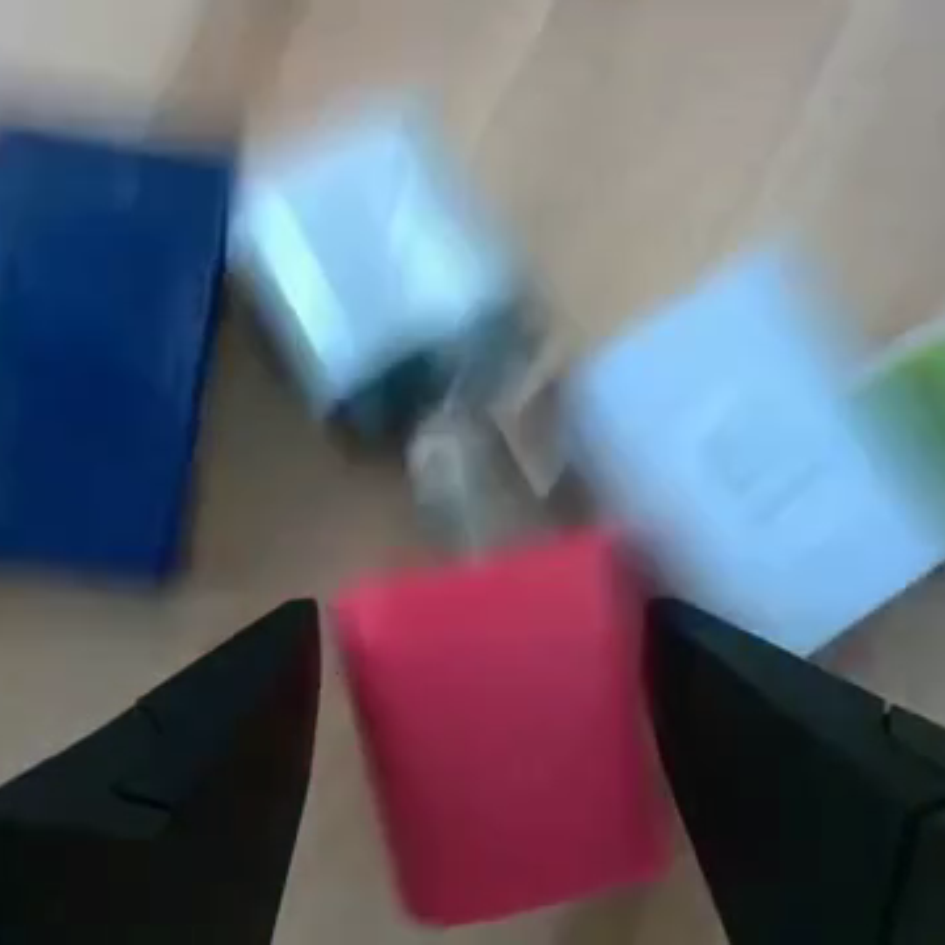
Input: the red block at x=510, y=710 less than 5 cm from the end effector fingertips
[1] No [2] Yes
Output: 2
